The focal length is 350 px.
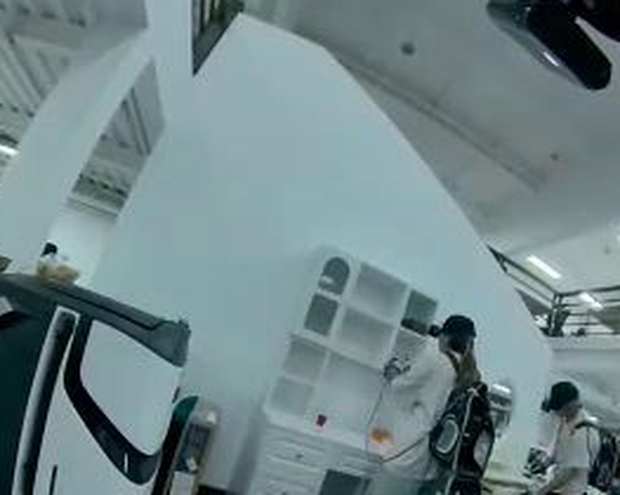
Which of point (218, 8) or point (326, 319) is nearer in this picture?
point (326, 319)

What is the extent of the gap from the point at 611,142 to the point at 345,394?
595.0 centimetres

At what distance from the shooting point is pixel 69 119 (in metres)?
1.379

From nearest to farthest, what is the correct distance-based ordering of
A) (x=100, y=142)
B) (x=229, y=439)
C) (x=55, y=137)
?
(x=55, y=137)
(x=229, y=439)
(x=100, y=142)

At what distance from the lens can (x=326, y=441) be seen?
64.32 inches

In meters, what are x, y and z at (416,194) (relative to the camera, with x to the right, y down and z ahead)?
(0.838, -0.439, 2.802)

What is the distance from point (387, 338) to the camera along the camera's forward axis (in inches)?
89.05

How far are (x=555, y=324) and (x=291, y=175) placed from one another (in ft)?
17.446

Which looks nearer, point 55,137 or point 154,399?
point 154,399

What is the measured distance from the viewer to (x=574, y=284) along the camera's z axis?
696.0 centimetres

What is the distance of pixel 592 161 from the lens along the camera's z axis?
5.279m

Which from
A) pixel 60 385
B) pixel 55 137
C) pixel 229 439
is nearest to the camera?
pixel 60 385

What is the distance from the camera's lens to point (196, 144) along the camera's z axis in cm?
243.9

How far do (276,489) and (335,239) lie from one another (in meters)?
1.641

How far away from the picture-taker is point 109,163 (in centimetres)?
354.2

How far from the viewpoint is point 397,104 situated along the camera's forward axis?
6070 mm

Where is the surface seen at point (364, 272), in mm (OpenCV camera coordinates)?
(359, 159, 2338)

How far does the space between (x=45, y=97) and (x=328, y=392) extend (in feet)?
11.283

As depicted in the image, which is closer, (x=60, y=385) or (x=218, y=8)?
(x=60, y=385)

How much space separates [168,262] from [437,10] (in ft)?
15.714

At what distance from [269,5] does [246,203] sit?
3136mm

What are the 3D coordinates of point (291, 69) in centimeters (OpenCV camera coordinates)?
(-15.3, -143.2, 280.1)

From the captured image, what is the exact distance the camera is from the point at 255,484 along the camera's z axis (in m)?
1.492
